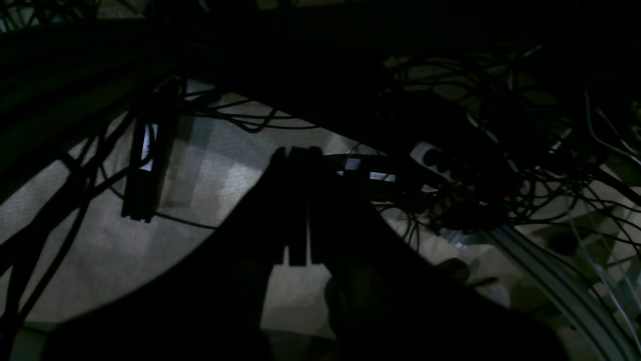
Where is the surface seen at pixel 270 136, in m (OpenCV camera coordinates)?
(-0.097, -0.094, 0.571)

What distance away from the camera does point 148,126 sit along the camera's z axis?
460 millimetres

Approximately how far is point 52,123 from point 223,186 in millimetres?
446

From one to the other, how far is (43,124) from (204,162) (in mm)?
425

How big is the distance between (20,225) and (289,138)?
523mm

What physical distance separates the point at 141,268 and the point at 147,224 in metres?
0.116

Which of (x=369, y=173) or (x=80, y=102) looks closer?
(x=80, y=102)

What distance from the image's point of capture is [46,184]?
1.588 feet

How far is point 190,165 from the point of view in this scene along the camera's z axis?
56.0 cm

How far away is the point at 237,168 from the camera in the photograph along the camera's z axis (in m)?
0.586

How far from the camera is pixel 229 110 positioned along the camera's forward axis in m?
0.531

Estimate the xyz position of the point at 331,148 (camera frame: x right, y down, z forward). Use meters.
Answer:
(0.033, -0.074, 0.610)

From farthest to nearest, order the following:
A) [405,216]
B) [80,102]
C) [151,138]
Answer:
[405,216]
[151,138]
[80,102]

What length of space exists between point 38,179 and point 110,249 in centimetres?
17.8

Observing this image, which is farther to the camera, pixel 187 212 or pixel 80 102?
pixel 187 212

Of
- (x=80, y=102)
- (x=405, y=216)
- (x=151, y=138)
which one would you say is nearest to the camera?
(x=80, y=102)

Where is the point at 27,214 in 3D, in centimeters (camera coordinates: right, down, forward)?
(-52.8, 5.9, 49.2)

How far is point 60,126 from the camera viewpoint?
162 mm

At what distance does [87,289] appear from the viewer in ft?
1.922

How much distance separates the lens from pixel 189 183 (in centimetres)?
57.6

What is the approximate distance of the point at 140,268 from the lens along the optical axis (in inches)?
23.52

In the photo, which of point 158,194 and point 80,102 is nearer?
point 80,102
